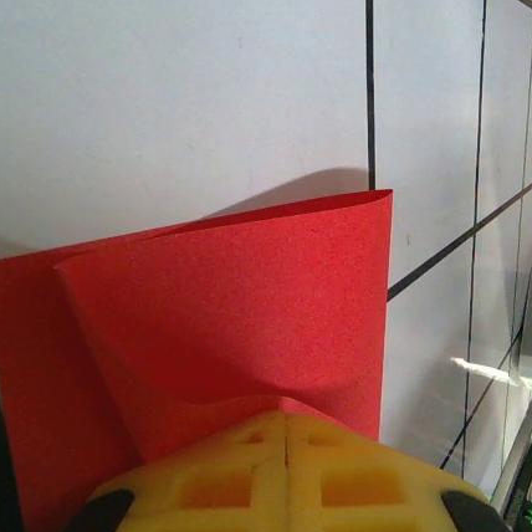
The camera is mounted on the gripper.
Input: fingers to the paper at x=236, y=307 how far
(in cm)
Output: 3.0 centimetres
